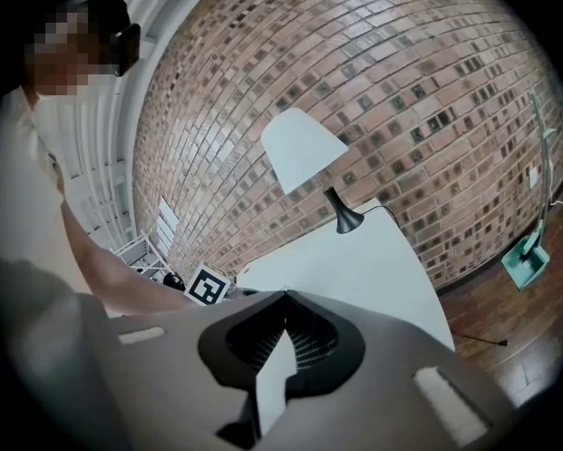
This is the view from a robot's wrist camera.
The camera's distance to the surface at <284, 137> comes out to 11.1 in.
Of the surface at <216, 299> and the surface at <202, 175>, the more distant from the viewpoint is the surface at <202, 175>.
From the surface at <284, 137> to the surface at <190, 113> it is 26.9 in.
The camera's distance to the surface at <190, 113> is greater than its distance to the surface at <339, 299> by 12.6 in.
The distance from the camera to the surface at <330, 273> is 11.3 in.
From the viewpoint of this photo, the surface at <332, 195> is 14.8 in away.
